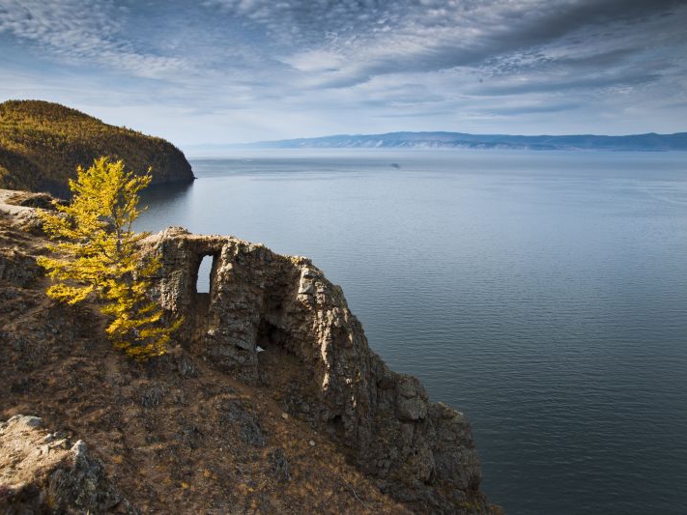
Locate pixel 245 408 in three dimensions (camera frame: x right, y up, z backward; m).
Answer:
(-7.01, -10.83, -33.94)

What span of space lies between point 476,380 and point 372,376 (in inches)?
1125

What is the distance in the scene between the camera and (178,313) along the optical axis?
37170 millimetres

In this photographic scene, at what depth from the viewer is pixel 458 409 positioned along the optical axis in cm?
5831

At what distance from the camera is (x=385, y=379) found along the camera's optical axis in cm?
4202

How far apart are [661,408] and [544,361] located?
14.6m

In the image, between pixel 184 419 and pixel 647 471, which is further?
pixel 647 471

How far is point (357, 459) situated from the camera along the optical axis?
37.3 m

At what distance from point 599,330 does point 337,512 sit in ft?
210

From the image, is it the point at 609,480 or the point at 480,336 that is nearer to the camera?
the point at 609,480

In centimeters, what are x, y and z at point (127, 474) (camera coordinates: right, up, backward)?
(-1141, -1146, -2481)

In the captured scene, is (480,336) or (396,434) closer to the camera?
(396,434)

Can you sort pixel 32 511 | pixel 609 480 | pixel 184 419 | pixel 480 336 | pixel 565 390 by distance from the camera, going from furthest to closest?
pixel 480 336
pixel 565 390
pixel 609 480
pixel 184 419
pixel 32 511

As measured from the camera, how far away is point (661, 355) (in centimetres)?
7064

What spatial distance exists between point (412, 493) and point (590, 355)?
45553 millimetres

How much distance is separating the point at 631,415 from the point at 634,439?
13.9ft

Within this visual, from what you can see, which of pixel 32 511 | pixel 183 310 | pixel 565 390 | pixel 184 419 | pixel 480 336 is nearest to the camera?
pixel 32 511

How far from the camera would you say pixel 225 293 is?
124 feet

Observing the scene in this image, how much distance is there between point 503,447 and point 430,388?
11.8m

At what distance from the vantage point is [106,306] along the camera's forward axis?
31910 mm

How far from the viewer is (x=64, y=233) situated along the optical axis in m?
32.5

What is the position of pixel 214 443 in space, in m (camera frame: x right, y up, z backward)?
(-8.32, -11.92, -30.31)

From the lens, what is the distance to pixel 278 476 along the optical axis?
30442 mm
